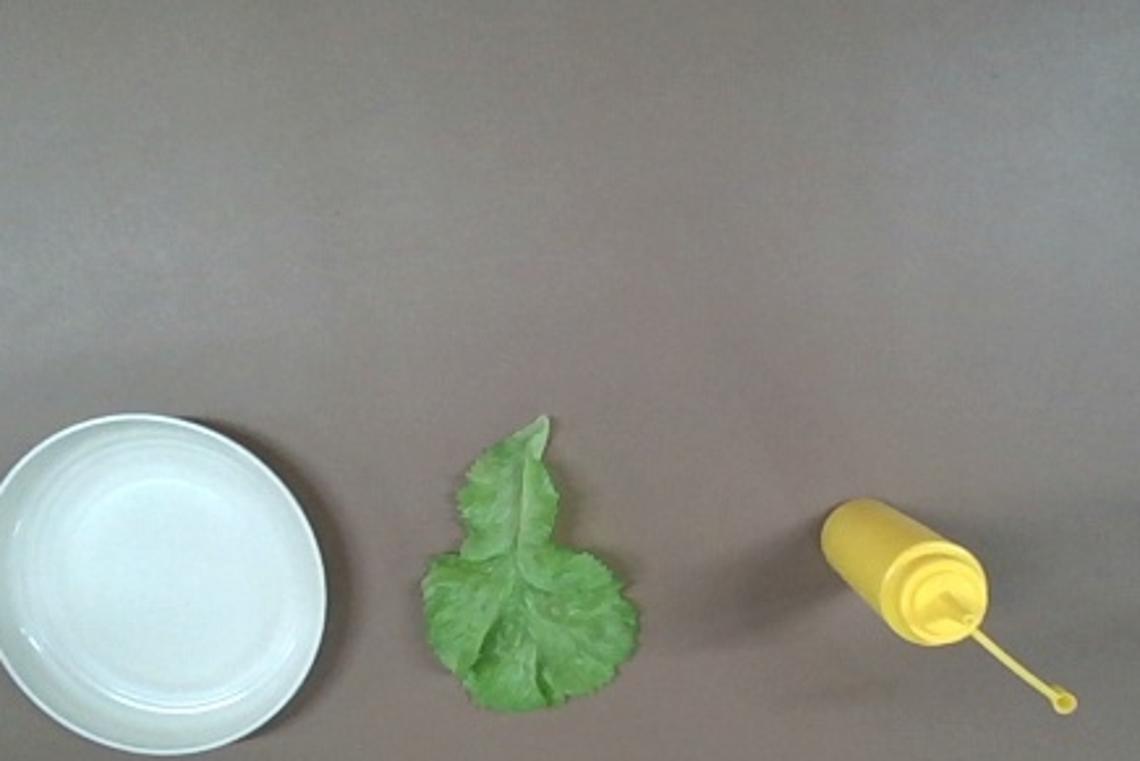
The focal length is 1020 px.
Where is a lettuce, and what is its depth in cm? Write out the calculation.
Pixel: (529, 602)
Endpoints: (465, 477), (567, 700)
Size in pixels = √((567 − 465)² + (700 − 477)²) = 245 px
Real size ≈ 14.3 cm
Distance from the camera = focal length × real size ÷ size in pixels = 1020 × 14.3 ÷ 245 = 59.5 cm
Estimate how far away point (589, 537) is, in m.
0.585
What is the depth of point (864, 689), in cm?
59.8
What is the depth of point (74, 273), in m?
0.562
